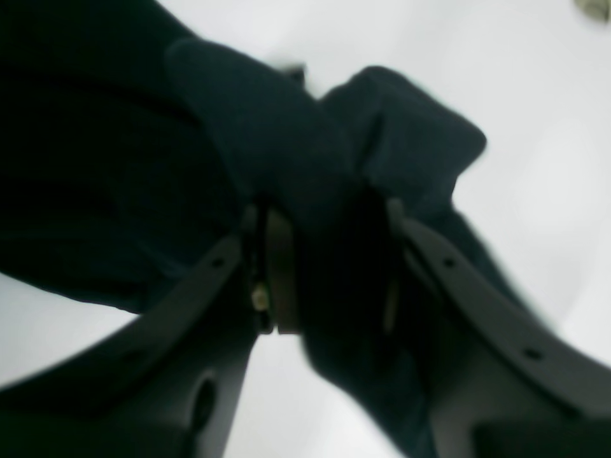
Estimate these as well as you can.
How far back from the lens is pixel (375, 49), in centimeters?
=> 32 cm
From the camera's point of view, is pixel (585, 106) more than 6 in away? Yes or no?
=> Yes
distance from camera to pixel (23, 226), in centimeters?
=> 22 cm
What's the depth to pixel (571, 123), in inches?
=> 13 in
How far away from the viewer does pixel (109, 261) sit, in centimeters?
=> 24 cm
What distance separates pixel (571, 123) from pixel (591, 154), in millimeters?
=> 38 mm
